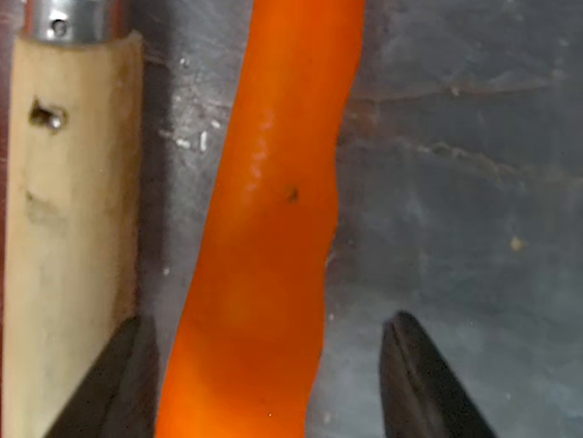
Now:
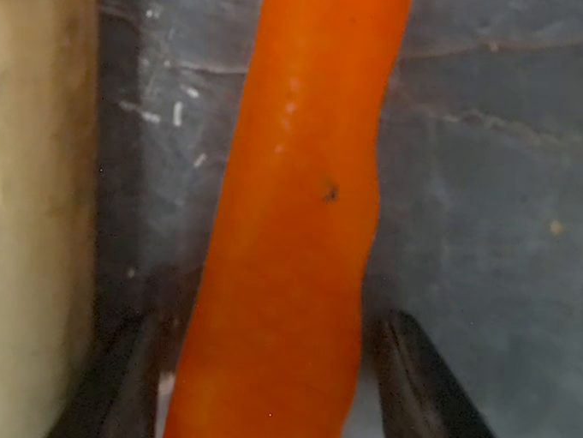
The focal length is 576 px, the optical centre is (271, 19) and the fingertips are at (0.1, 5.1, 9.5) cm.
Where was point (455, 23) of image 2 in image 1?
[423, 72]
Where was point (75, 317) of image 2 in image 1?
[121, 297]
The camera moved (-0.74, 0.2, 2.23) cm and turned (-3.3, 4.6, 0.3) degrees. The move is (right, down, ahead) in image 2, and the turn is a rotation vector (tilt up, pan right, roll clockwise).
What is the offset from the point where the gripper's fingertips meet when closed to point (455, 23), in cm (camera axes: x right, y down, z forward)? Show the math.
Same point in image 1: (423, 72)
Lens distortion: small
With the camera's turn undone = (423, 72) rotated by (3.3, -4.6, -0.3) degrees = (374, 37)
Parallax in x = 374 − 455 = -81 px
Pixels from centre = 374 − 271 = 103 px
Depth = (focal length × move right − pixels from centre × move ahead) / parallax = (576 × (-0.74) − 103 × 2.23) / (-81) = (-426.24 − 229.69) / (-81) = -655.93 / (-81) = 8.1 cm
Right of the camera = (x − centre x) × depth / focal length = (455 − 271) × 8.1 / 576 = 2.6 cm
Down from the camera = (y − centre y) × depth / focal length = (23 − 19) × 8.1 / 576 = 0.1 cm
From the fingertips = (right, down, depth) − fingertips = (2.6, 0.1, 8.1) − (0.1, 5.1, 9.5) = (2.5, -5.0, -1.4) cm
Between the fingers? no
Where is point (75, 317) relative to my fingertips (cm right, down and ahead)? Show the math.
Same point in image 1: (121, 297)
Lens distortion: small
With the camera's turn undone = (121, 297) rotated by (3.3, -4.6, -0.3) degrees = (76, 264)
Parallax in y = 264 − 317 = -53 px
Pixels from centre = 264 − 19 = 245 px
Depth = (focal length × move down − pixels from centre × move ahead) / parallax = (576 × 0.2 − 245 × 2.23) / (-53) = (115.2 − 546.35) / (-53) = -431.15 / (-53) = 8.1 cm
Right of the camera ≈ -2.8 cm
Down from the camera ≈ 3.9 cm
From the fingertips = (right, down, depth) − fingertips = (-2.8, 3.9, 8.1) − (0.1, 5.1, 9.5) = (-2.9, -1.2, -1.4) cm
Between the fingers? maybe
